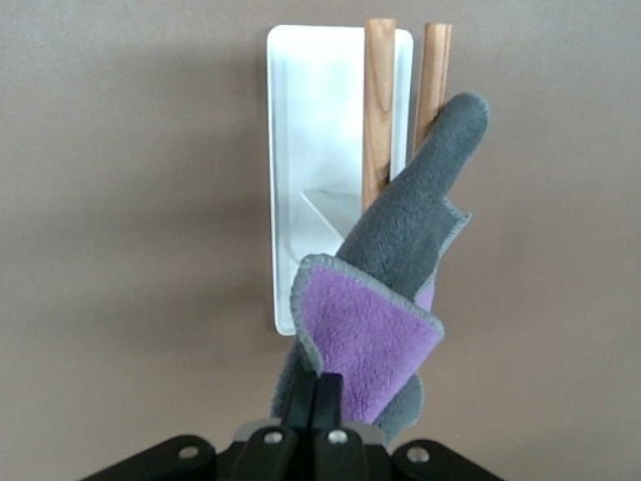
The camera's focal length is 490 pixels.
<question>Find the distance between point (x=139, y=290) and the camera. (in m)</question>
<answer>0.373 m</answer>
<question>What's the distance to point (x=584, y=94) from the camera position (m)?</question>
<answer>0.405 m</answer>
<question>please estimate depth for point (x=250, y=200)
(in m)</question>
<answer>0.369 m</answer>
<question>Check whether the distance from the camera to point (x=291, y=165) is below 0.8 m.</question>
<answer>Yes</answer>
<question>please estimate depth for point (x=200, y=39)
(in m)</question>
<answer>0.321 m</answer>
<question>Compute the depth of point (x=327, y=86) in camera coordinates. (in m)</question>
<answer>0.344 m</answer>
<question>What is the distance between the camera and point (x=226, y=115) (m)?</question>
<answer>0.342 m</answer>
